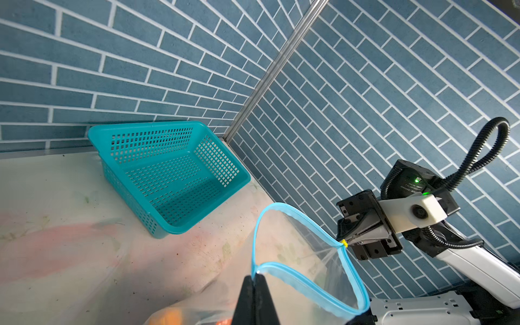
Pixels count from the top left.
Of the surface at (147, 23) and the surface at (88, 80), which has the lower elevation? surface at (88, 80)
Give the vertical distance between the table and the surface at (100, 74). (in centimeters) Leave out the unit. 17.3
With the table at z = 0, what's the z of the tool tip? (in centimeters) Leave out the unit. 32.7
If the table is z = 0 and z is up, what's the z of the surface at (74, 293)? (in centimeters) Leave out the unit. 0.0
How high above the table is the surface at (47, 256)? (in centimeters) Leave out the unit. 0.0
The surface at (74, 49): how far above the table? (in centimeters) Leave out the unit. 20.5
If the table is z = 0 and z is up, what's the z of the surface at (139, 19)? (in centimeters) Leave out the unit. 28.9
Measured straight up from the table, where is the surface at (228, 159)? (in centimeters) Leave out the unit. 8.5
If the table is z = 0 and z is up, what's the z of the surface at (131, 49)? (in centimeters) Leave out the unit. 23.4
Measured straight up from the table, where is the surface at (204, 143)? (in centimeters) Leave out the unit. 6.2
